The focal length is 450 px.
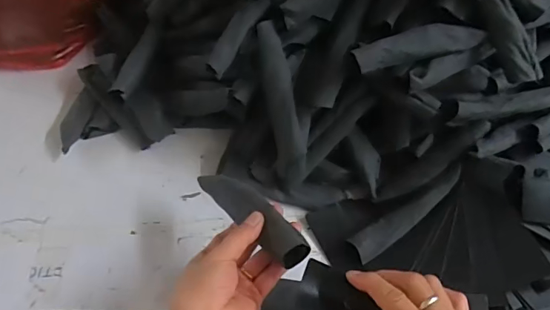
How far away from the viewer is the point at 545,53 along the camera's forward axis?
49.9 cm

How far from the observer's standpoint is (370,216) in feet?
1.672

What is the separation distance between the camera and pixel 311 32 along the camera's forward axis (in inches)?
19.49

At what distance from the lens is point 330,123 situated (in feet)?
1.676

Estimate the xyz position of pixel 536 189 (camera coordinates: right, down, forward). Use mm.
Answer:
(283, 37, 484)

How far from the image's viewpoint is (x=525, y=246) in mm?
453

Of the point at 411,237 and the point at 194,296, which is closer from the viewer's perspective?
the point at 194,296

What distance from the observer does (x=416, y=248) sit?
49.1cm

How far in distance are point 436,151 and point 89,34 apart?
0.526 metres

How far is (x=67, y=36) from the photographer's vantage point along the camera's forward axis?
657mm

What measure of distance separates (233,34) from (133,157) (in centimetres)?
21.7

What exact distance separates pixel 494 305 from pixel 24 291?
49.1 centimetres

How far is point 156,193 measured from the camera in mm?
552

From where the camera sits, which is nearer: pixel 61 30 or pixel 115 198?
pixel 115 198

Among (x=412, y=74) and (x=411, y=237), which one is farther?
(x=411, y=237)

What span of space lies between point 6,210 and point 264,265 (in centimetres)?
33.9

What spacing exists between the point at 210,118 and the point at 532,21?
38.3cm

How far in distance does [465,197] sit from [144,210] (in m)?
0.370

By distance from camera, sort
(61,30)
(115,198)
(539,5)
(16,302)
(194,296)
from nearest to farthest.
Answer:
(194,296)
(539,5)
(16,302)
(115,198)
(61,30)

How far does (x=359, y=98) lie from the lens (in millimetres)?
500

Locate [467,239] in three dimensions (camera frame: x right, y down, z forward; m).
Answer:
(0.205, 0.089, 0.475)

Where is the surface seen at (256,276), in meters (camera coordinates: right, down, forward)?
(-0.017, 0.113, 0.413)

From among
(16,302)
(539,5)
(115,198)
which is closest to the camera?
(539,5)
